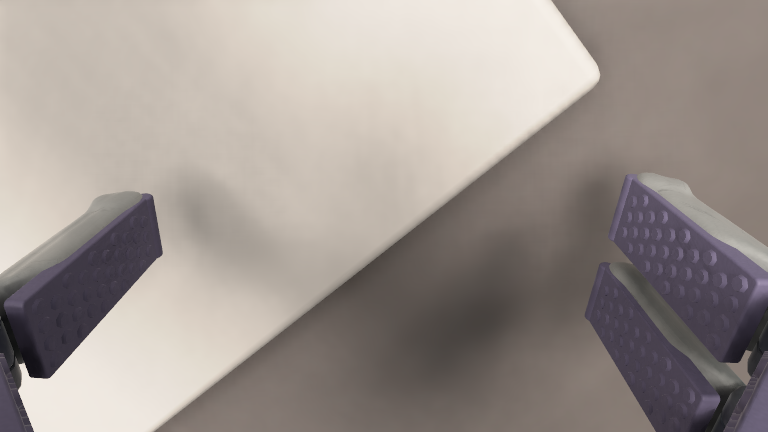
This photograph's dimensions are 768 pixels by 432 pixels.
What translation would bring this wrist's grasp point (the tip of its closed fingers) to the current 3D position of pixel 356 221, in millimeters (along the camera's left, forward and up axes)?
(8, 30, 4)

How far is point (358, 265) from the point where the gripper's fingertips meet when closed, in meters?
0.040

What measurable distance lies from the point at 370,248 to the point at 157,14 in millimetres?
94

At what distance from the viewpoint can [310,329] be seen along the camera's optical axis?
194 mm

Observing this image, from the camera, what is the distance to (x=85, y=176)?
156 millimetres

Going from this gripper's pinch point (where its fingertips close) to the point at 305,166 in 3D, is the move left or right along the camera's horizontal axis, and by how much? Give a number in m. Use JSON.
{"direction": "left", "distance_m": 0.024}

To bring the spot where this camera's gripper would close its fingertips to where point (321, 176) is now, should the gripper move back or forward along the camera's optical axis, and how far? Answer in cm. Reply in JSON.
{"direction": "forward", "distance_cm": 2.3}

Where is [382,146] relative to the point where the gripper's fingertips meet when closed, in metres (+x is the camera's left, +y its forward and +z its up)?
(0.000, 0.018, 0.027)

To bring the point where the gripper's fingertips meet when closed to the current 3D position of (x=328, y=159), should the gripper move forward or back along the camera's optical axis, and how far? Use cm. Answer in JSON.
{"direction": "forward", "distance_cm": 2.0}

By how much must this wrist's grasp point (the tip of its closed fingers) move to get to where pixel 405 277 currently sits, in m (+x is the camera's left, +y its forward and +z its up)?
(-0.009, 0.051, -0.018)

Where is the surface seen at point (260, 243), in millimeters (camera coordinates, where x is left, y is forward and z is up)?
(42, 165, -9)

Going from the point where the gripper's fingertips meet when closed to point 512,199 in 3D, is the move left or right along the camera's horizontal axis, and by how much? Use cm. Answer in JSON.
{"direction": "right", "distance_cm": 4.5}

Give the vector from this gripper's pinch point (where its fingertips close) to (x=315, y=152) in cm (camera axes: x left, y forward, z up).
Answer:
(2.1, 1.9, 2.5)

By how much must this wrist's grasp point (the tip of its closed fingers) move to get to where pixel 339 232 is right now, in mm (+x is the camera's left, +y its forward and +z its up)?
(14, 32, 0)

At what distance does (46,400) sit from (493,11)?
229 mm

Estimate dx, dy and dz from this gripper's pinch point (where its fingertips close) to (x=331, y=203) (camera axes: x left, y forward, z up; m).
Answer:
(0.016, 0.027, 0.010)

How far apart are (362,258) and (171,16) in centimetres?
9.3

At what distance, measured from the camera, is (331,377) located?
0.205 metres

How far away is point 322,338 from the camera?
0.642 ft

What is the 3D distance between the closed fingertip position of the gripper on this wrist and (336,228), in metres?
0.035
